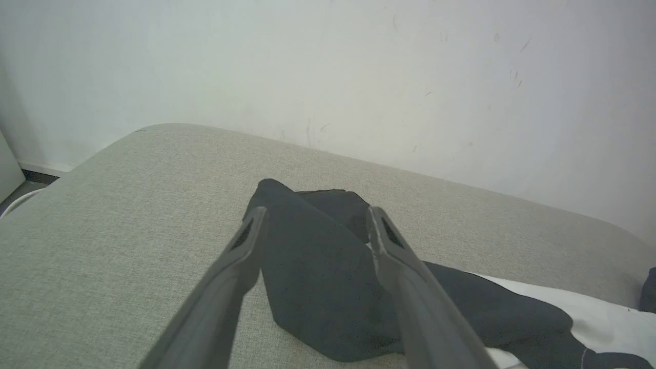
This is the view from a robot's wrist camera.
At what distance from the camera does the spot at (x=153, y=120) appear?
(a) 35 cm (b) 61 cm
(b) 61 cm
Compute the depth of the spot at (x=586, y=72) in camera coordinates.
(a) 50 cm (b) 91 cm
(a) 50 cm
Give the 3D distance separating the spot at (x=298, y=89) and the spot at (x=153, y=120).
(a) 37 cm (b) 25 cm (c) 54 cm
(a) 37 cm
What depth does the camera see the spot at (x=298, y=89) at?
(a) 104 cm (b) 194 cm (c) 55 cm
(c) 55 cm
